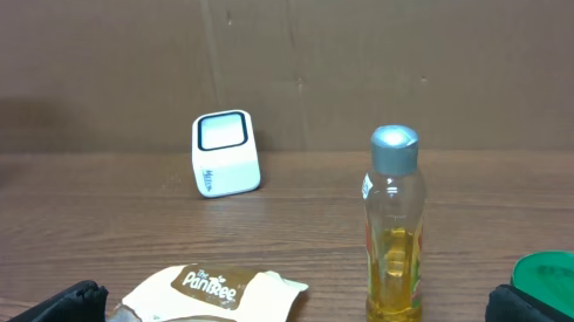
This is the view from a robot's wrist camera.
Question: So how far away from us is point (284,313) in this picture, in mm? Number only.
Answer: 306

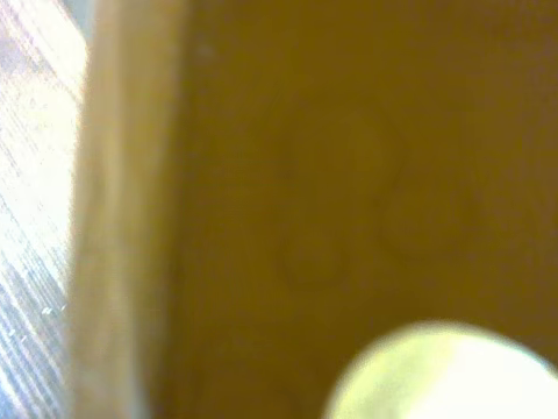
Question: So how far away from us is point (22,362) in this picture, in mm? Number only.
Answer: 189

